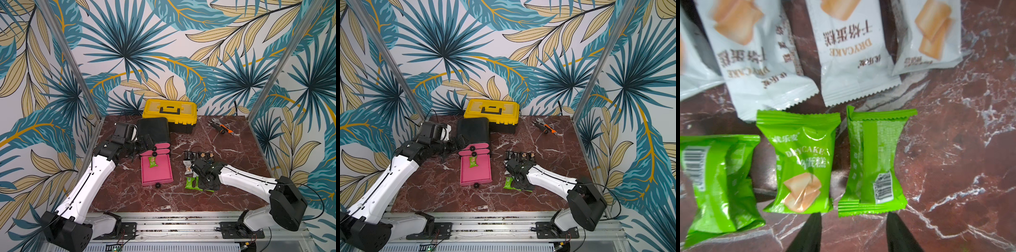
- Along the camera's viewing axis, how much farther is the table at 987,138 than the surface at 690,70?
a: 3.0 cm
b: 4.3 cm
c: 6.2 cm
d: 9.0 cm
- b
- Please report the distance between the lens and the surface at 1012,140.
a: 28.2 cm
b: 14.0 cm
- b
- Roughly how far is the surface at 974,44 from the table at 987,138 in the actual scene?
a: 11.7 cm
b: 7.6 cm
- b
- From where this photo was taken, how far away is the surface at 876,5?
a: 9.8 cm
b: 17.6 cm
- a
- How far would I have to move to get from the surface at 876,5 to the surface at 829,11 in a straight line?
a: 4.2 cm
b: 2.9 cm
- b
- Is it the surface at 829,11 or the surface at 1015,5 that's closer to the camera?
a: the surface at 1015,5
b: the surface at 829,11
- b
- Estimate the distance that separates the surface at 690,70 and the surface at 1012,140.
a: 3.7 cm
b: 13.2 cm
c: 24.7 cm
d: 7.0 cm
- c
